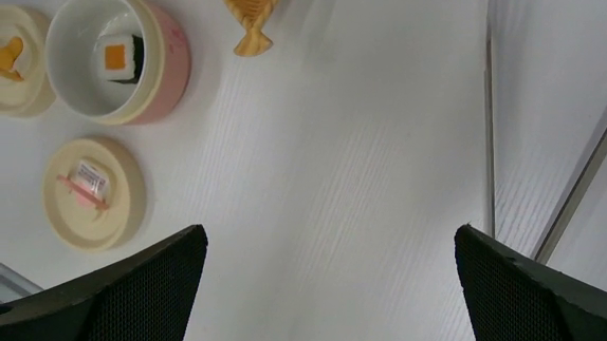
Query: As seen from the camera, a string stretched from the gripper to the pink handle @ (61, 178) would run in which direction, left or right?
Result: Left
Query: If the image were displayed upside down on a monitor, which of the pink handle or the sushi-like roll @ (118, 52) would a viewer see further up the screen?
Result: The pink handle
Query: In the camera image, which side of the sushi-like roll, left or right, is the one farther from the gripper?
Result: Left
